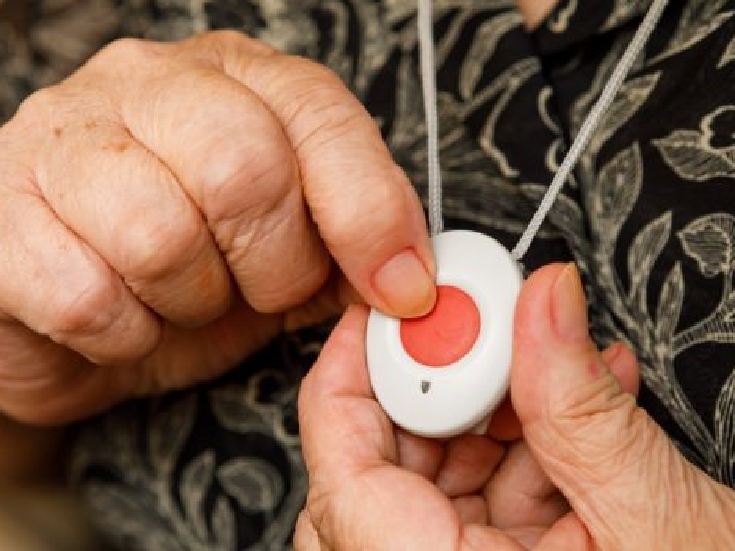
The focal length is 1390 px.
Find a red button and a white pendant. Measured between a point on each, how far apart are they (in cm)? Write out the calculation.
Red button: at (442, 329), depth ≈ 29.0 cm
White pendant: at (450, 342), depth ≈ 28.7 cm
Offset across the image ≈ 0.3 cm
Depth offset = 29.0 - 28.7 = 0.3 cm
Total distance = √(offset across the image² + depth offset²) = √(0.3² + 0.3²) = 0.4 cm
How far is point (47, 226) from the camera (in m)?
0.308
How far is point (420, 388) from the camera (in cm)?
28.5
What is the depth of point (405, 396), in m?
0.286
